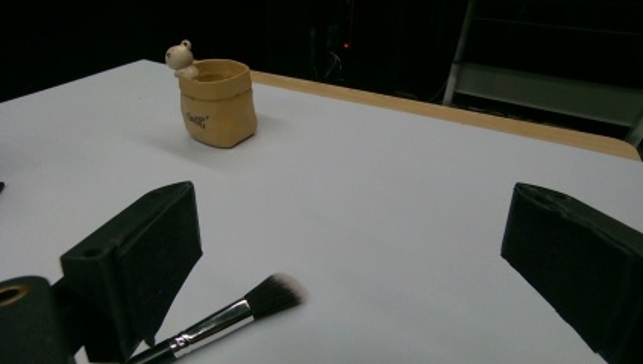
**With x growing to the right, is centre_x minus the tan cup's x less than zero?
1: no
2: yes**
1: no

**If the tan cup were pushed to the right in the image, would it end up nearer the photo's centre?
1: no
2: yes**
2: yes

